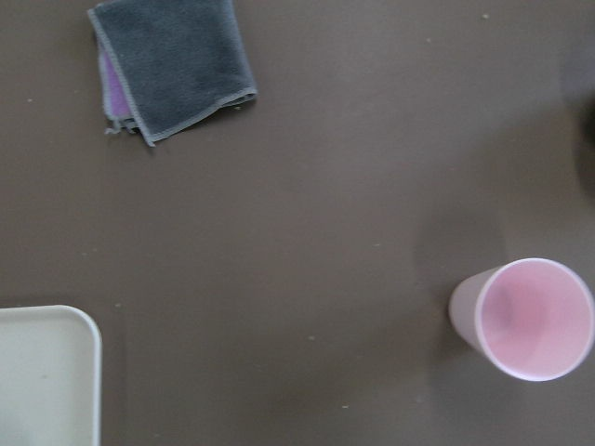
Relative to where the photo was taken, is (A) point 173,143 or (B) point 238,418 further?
(A) point 173,143

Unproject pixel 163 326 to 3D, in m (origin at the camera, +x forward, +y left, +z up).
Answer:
(0.356, 0.112, -0.087)

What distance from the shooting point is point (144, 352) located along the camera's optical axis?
0.353 m

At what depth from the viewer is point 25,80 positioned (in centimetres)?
38.6

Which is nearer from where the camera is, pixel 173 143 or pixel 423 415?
pixel 423 415

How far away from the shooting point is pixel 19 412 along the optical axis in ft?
1.141

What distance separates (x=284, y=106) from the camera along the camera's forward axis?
379 millimetres

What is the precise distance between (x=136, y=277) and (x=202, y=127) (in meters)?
0.140

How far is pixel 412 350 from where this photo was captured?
1.149 feet

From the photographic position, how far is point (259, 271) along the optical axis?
1.183ft

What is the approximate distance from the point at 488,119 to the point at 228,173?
231 mm

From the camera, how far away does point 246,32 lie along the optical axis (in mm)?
389

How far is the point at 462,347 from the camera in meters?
0.350

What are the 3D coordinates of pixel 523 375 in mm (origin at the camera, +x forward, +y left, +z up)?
(272, -143, -98)

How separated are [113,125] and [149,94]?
43 millimetres

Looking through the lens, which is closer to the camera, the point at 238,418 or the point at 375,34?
the point at 238,418

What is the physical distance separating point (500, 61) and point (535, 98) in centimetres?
4.4

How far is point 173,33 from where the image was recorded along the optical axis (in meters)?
0.377

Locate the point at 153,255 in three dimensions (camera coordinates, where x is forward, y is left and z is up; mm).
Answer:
(364, 122, -29)

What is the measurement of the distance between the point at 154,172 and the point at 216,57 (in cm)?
11.4

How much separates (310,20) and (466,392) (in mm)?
345
